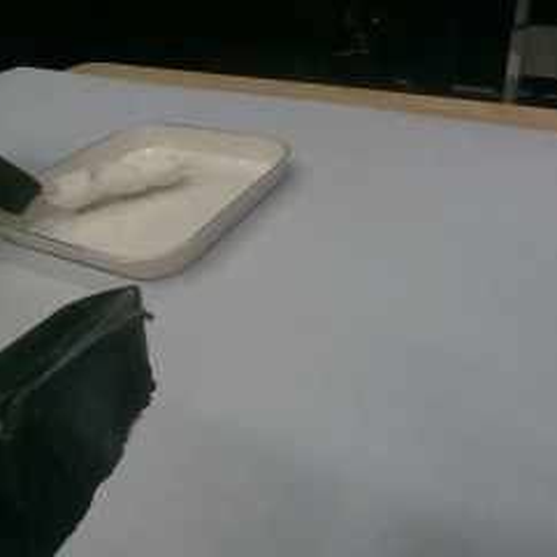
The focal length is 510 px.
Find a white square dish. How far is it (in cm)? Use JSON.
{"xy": [138, 235], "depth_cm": 30.0}
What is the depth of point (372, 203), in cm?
31.4
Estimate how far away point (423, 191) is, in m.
0.32
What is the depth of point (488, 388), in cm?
20.1
